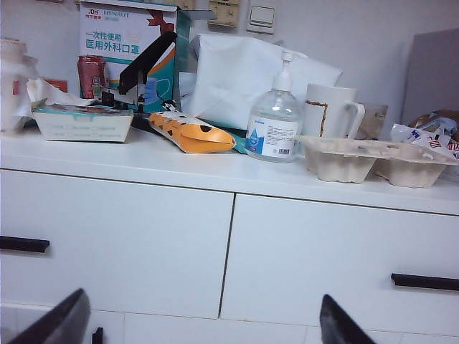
(1) Tell me whether the jaws would still fall short of the sanitiser bottle once pushed 26 cm along their axis. Reply YES or NO.
Solution: YES
(2) How far should you strafe to line up with the sanitiser bottle, in centimeters? Positive means right.
Solution: 6
